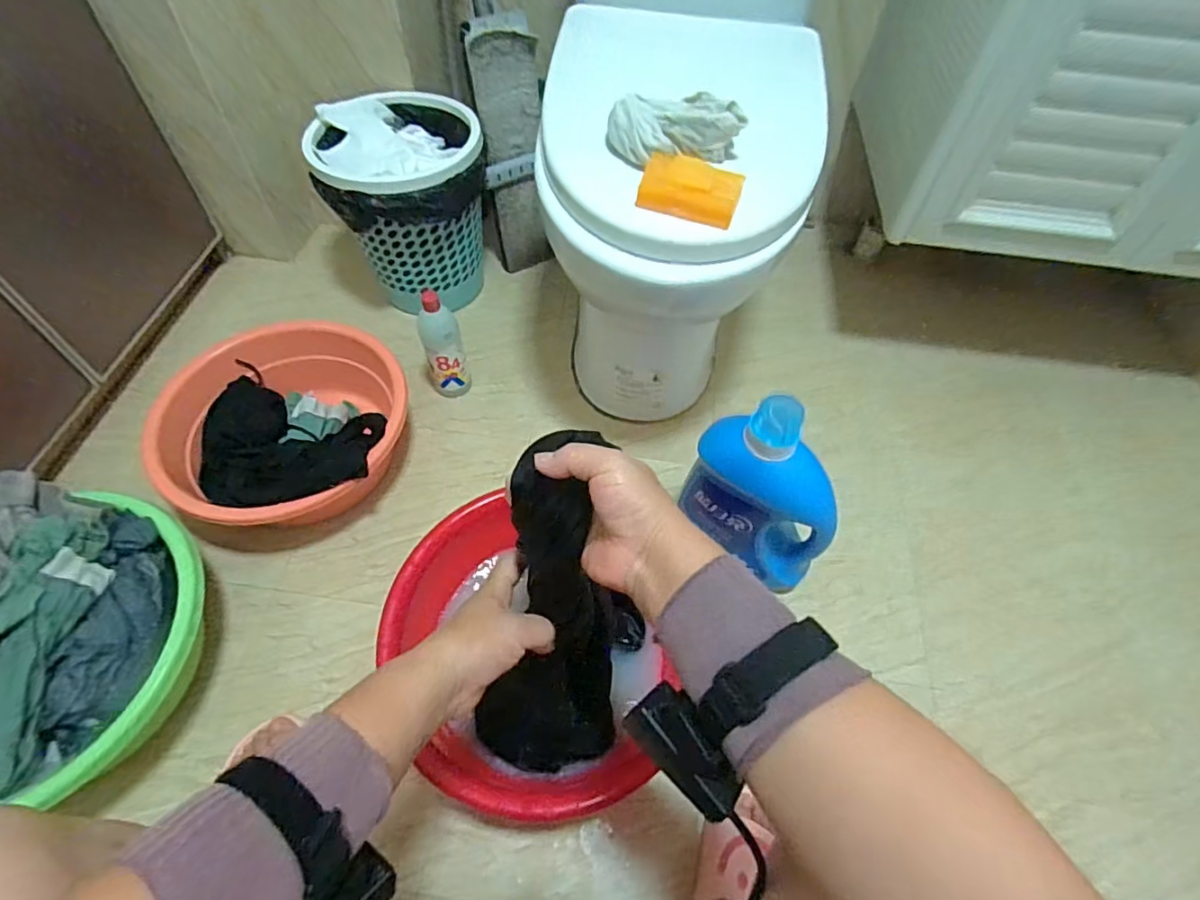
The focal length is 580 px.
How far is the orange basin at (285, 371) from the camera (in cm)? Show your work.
Edges: (144, 424), (406, 424)
True size ≈ 38.8 cm
Size in pixels = 406 − 144 = 262 px
Depth = focal length × true size / size in pixels = 580 × 38.8 / 262 = 85.9 cm
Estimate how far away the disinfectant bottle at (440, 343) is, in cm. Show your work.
Edges: (428, 289), (456, 397)
True size ≈ 17.6 cm
Size in pixels = √((456 − 428)² + (397 − 289)²) = 112 px
Depth = focal length × true size / size in pixels = 580 × 17.6 / 112 = 91.1 cm
